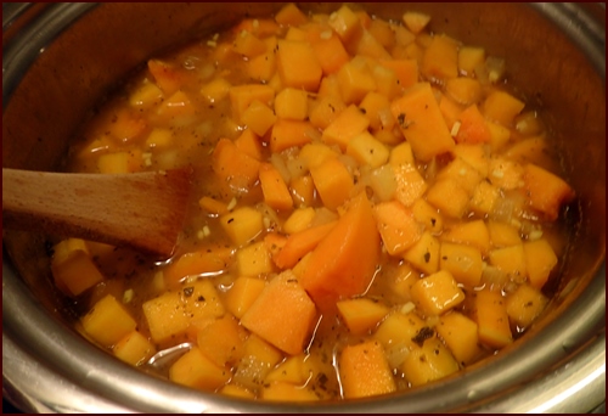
Which object lies further away from the lens, the large squash chunk at (344, 256) or pixel (305, 105)?
=> pixel (305, 105)
Does the gap between the lens and pixel (185, 336) exceed 10 centimeters? Reply YES or NO.
=> YES
What distance separates the diced squash cube at (282, 314) from the camera, in centimeters?
=> 34.4
How far back from the lens is pixel (23, 124), in centimeters?
=> 38.3
Report the depth value at pixel (448, 284). Use centimeters.
=> 35.5
How long would a straight line from the large squash chunk at (344, 256) to the diced squash cube at (282, 314) be, in centimeters?
=> 3.3
